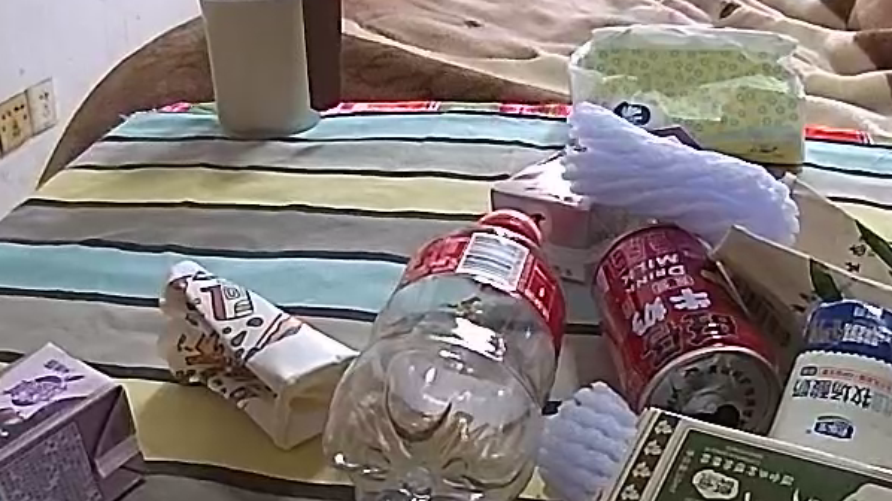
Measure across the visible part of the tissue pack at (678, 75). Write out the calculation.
Physical size ~ 14.0 cm
Opposite edges: (577, 48), (804, 109)
Size in the image = sqrt((804 - 577)**2 + (109 - 48)**2) = 235 px
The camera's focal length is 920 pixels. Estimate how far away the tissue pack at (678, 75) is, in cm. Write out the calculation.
Distance from the camera = focal length * physical size / size in the image = 920 * 14.0 / 235 = 54.8 cm
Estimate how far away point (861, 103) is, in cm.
80.6
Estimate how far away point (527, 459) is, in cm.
26.2
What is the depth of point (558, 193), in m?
0.394
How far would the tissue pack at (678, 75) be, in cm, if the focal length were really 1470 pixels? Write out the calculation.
Distance from the camera = focal length * physical size / size in the image = 1470 * 14.0 / 235 = 87.6 cm
